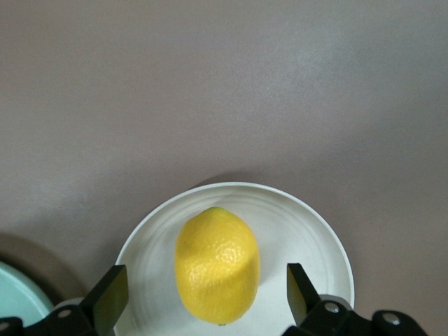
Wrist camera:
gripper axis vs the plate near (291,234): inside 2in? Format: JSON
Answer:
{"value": false}
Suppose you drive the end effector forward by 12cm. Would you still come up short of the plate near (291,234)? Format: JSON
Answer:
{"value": false}
